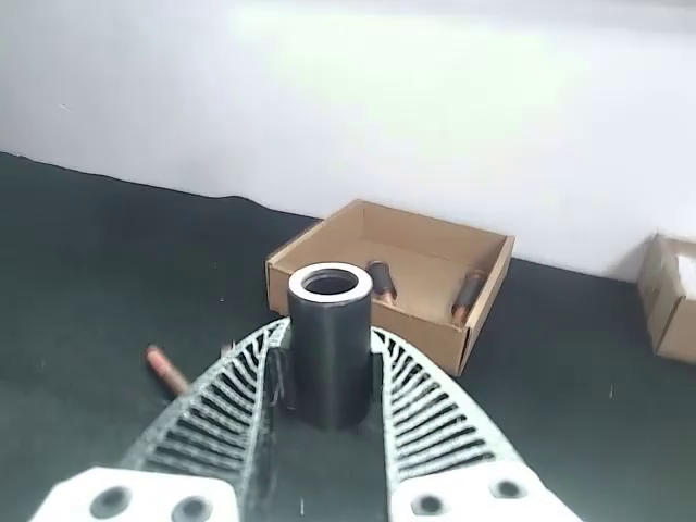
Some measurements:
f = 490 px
**From this vantage point, how far off is the point at (171, 483)? Tell me briefly.**
Around 3.0 in.

**Is it the point at (524, 501) or the dark cylindrical sleeve at (330, 326) that's closer to the camera? Tell me briefly.**
The point at (524, 501).

**Give the depth of the point at (500, 395) relative to the camera. Tell me briefly.**
It's about 13.0 in away.

